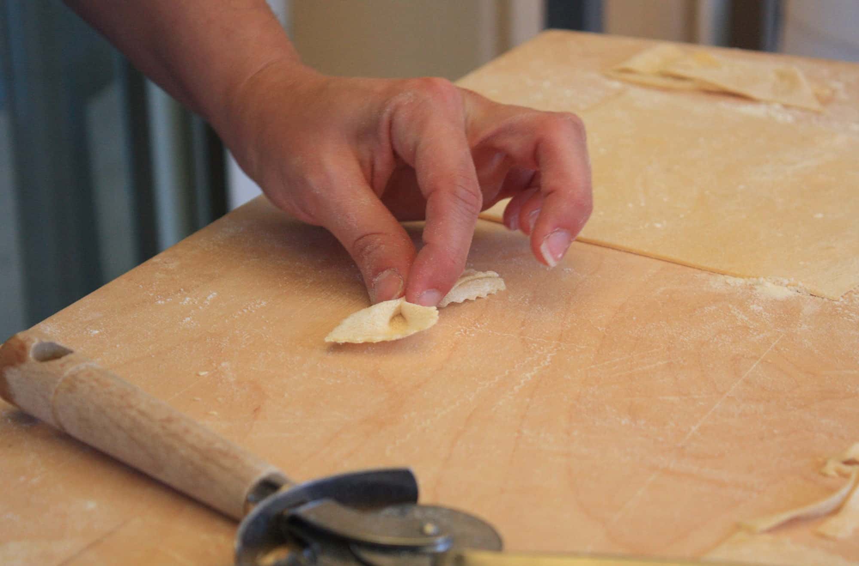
nearer of the dough scrap at x=718, y=74 and the point at x=756, y=418 = The point at x=756, y=418.
nearer of the point at x=144, y=171 and the point at x=364, y=156 = The point at x=364, y=156.
the point at x=191, y=255 observed depth = 0.492 m.
the dough scrap at x=718, y=74 ↔ the point at x=191, y=255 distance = 0.307 m.
